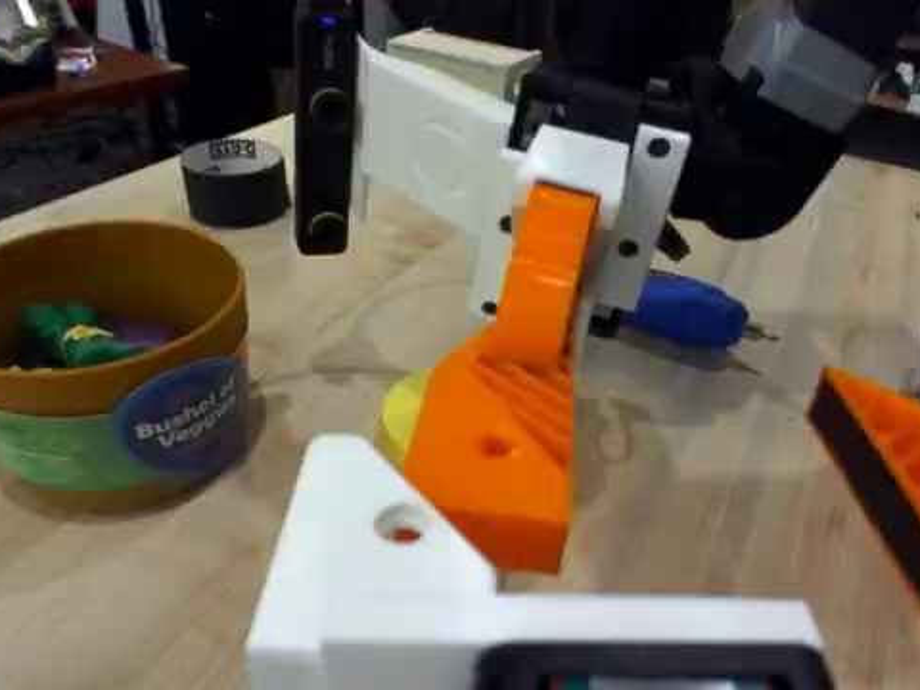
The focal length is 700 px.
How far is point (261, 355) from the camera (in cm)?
45.6
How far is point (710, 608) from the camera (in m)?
0.10
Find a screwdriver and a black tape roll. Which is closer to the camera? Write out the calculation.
Screwdriver: pixel (685, 313), depth ≈ 47.6 cm
Black tape roll: pixel (234, 175), depth ≈ 57.2 cm
Comparison: 47.6 < 57.2
Closer: screwdriver
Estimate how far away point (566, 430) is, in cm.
17.2
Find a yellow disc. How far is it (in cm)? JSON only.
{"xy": [401, 405], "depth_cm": 40.3}
